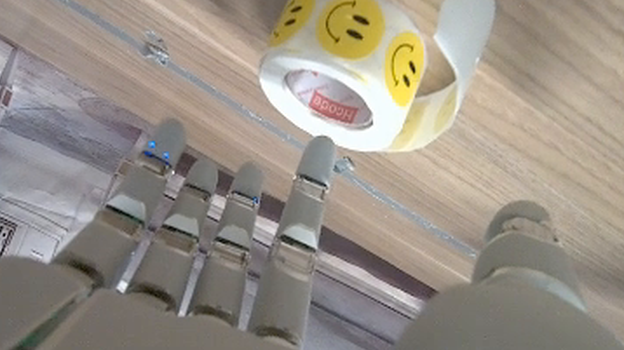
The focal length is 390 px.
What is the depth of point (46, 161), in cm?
53.9
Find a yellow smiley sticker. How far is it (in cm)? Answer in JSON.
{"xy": [351, 21], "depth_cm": 13.9}
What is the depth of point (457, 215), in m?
0.303
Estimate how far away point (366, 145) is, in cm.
18.5
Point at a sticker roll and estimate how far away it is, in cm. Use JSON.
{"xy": [344, 63], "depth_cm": 13.8}
